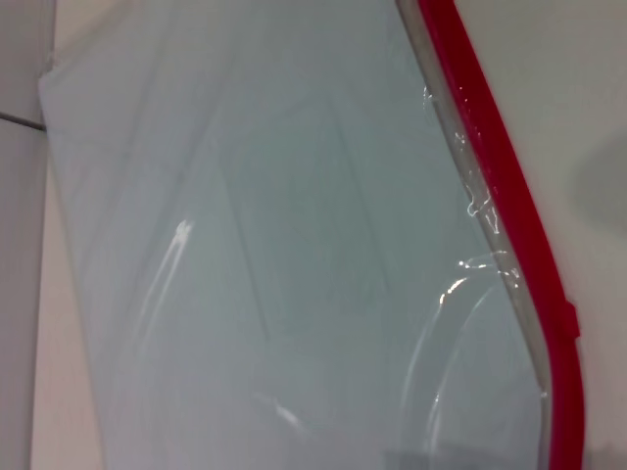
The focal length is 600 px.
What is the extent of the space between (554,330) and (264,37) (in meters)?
0.186

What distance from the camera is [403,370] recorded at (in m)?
0.230

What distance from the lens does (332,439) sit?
0.242m

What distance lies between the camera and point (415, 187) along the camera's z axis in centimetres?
23.8

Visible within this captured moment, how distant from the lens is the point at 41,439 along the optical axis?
34.1 cm

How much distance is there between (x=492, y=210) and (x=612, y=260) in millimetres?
43

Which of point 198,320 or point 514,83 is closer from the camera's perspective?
point 514,83

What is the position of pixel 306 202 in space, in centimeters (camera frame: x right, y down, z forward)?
(0.0, -1.6, 26.5)

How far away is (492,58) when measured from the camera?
0.233m

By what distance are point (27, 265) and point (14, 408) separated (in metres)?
0.080

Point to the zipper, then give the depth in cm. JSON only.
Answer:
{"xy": [510, 215], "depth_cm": 21.6}

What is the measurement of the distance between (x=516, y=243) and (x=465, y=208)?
0.023m

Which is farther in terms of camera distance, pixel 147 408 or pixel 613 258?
pixel 147 408

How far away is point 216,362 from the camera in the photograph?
0.282 m

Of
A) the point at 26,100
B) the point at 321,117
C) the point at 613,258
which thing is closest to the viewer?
the point at 613,258

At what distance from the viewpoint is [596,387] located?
0.198m

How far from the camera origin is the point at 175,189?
0.310 metres

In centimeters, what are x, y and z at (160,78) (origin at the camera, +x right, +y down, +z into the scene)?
(-7.9, -8.6, 32.5)
